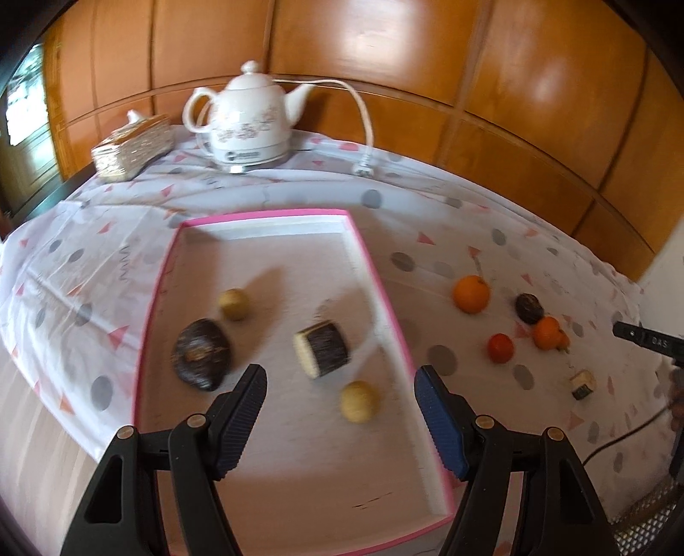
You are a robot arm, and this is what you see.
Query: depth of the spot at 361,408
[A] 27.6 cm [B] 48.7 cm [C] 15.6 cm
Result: C
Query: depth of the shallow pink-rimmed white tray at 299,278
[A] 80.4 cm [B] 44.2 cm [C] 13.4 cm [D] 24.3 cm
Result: D
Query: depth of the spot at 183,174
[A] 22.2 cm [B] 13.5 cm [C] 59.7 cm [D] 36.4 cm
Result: D
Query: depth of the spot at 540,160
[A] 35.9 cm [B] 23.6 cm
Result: A
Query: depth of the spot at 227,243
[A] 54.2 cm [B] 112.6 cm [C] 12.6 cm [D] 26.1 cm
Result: D
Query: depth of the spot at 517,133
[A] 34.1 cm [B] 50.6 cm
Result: A
